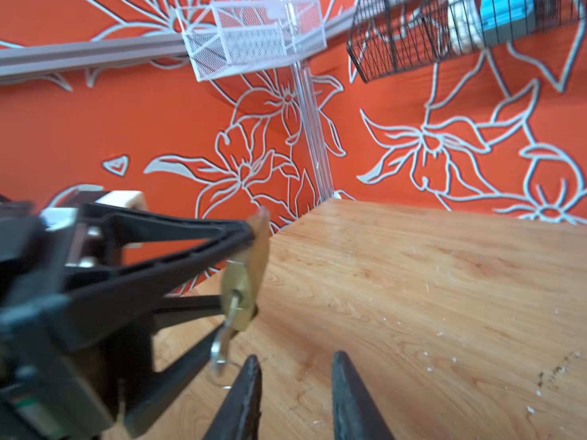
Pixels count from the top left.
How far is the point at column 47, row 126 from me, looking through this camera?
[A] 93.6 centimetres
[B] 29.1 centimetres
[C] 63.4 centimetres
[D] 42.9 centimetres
[D]
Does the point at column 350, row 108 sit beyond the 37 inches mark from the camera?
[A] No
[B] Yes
[A]
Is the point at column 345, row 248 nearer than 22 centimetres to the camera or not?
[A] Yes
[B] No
[B]
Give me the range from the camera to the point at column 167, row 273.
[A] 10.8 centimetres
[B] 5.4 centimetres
[A]
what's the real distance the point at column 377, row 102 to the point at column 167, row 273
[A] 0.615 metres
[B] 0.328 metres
[A]
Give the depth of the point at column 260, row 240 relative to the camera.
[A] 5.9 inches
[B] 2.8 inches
[A]
